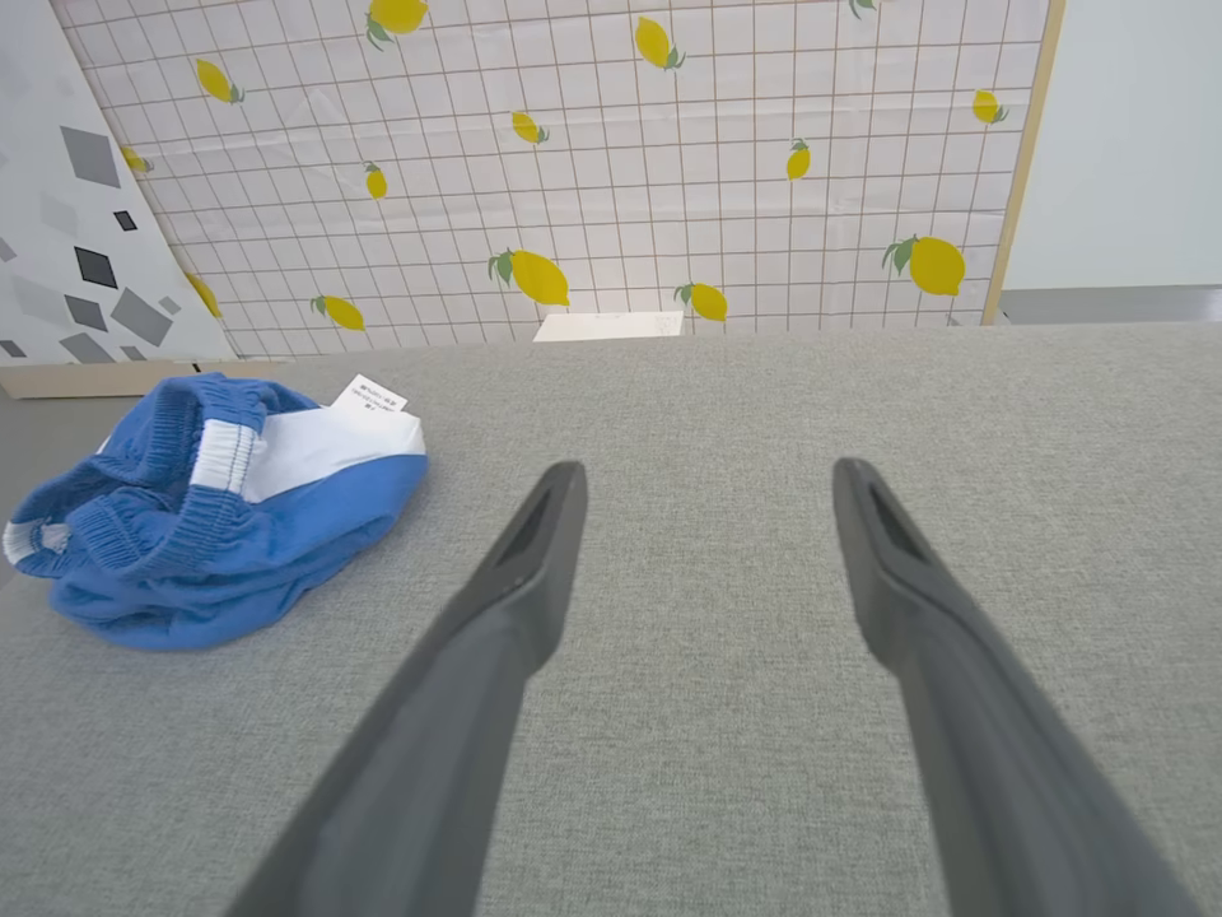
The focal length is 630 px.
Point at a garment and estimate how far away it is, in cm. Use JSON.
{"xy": [242, 485], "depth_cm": 23.7}
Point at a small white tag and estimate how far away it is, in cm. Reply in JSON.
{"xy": [365, 396], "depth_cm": 30.7}
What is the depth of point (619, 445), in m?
0.342
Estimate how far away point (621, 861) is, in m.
0.186
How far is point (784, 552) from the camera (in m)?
0.269
